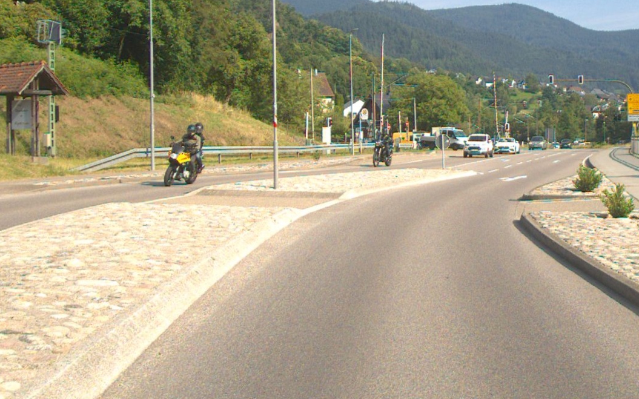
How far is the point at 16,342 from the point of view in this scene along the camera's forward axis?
632 centimetres

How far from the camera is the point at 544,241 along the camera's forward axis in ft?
46.4

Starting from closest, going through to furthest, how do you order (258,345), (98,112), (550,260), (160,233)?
(258,345), (550,260), (160,233), (98,112)

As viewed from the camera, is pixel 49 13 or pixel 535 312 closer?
pixel 535 312

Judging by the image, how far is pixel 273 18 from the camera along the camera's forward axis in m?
24.6

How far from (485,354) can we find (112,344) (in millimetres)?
2454

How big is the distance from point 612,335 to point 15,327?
166 inches

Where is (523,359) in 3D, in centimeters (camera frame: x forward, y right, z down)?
(650, 136, 102)

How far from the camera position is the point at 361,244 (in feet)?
47.0

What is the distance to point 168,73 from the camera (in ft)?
237

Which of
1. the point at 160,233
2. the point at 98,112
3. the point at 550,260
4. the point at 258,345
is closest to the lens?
the point at 258,345

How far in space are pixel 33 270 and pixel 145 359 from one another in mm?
3484

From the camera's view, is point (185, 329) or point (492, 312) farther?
point (492, 312)

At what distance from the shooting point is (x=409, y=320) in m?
8.08

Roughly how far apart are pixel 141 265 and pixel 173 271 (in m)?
0.46

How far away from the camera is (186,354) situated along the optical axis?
673 cm

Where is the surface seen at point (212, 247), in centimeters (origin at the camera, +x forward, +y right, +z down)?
(1240, -131, 56)

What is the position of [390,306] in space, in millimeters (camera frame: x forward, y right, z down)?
(8776, 634, 906)

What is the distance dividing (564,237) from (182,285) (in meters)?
6.83

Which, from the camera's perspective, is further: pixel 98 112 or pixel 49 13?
pixel 49 13

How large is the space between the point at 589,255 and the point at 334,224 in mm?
7680

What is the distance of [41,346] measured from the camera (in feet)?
20.5

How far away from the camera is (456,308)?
858 centimetres
